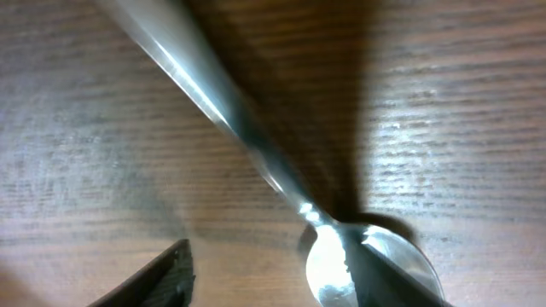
The point at (412, 229) is how far from the point at (103, 231) (inches)? 4.2 inches
Along the viewing direction, how far away is the point at (457, 150) (inches)? 2.8 inches
Need the closer of the point at (280, 165) and the point at (312, 236) to the camera. the point at (280, 165)
How far away from the viewer does the point at (54, 141) sit (inches)? 2.9 inches
What depth would a depth sensor at the camera report for the point at (412, 229) (inches)? 3.6 inches
